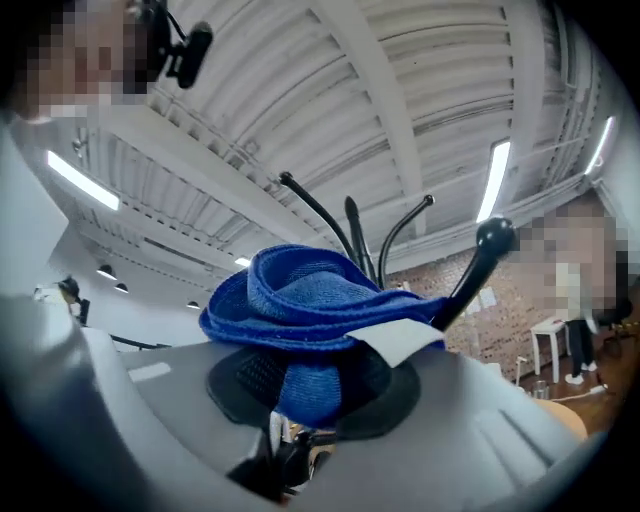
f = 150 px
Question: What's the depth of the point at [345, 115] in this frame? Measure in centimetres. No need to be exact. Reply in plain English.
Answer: Estimated at 97 centimetres.

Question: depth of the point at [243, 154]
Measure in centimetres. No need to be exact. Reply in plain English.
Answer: Around 120 centimetres.

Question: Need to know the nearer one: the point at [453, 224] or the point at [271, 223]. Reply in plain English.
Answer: The point at [271, 223], by the look of it.

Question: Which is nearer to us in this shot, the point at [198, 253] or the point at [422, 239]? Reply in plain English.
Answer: It looks like the point at [422, 239] is nearer.

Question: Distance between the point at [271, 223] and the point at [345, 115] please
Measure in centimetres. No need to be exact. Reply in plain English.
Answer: Straight line: 126 centimetres.

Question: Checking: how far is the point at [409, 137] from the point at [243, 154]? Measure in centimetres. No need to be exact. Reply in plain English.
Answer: roughly 144 centimetres

